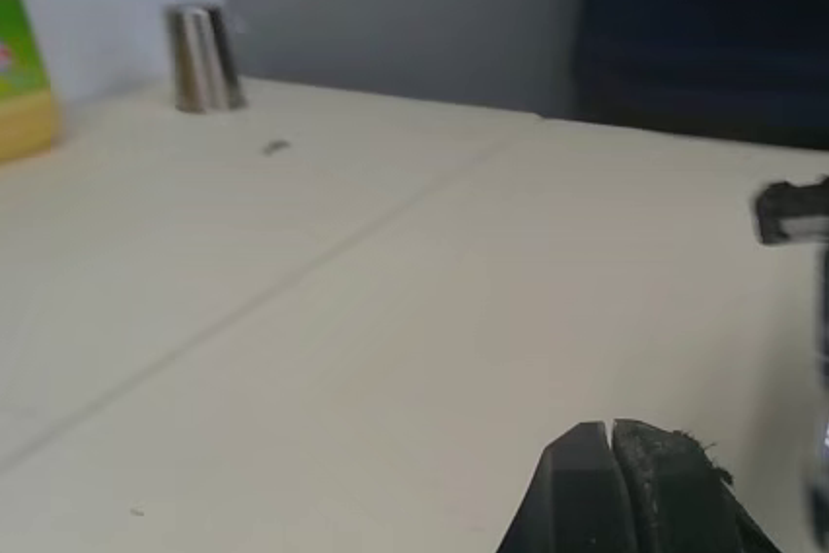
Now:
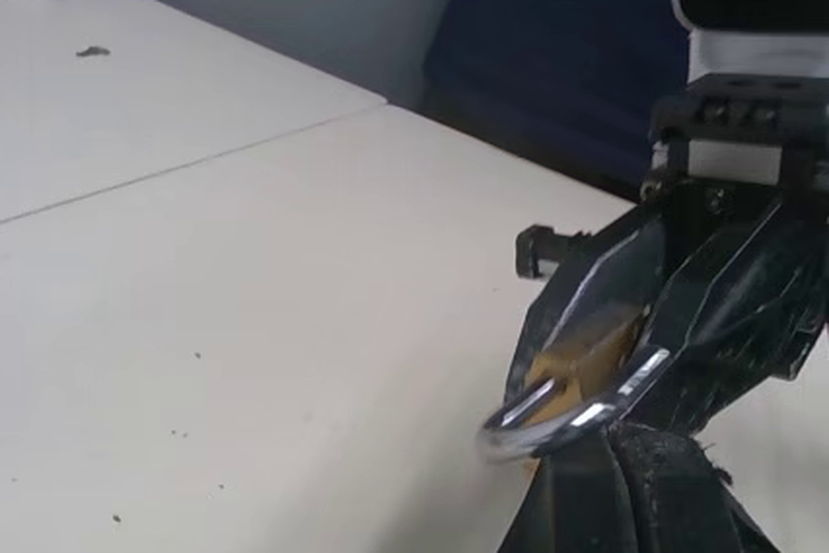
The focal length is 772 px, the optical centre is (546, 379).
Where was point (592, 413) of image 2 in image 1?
moved
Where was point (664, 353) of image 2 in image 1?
moved
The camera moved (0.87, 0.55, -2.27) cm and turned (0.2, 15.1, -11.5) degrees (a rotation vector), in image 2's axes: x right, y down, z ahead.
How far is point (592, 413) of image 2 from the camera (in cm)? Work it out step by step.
Match in image 1: it moved, so can't triangulate
Depth: about 9.8 cm
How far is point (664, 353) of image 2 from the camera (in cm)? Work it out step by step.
Match in image 1: it moved, so can't triangulate
Depth: about 10.6 cm
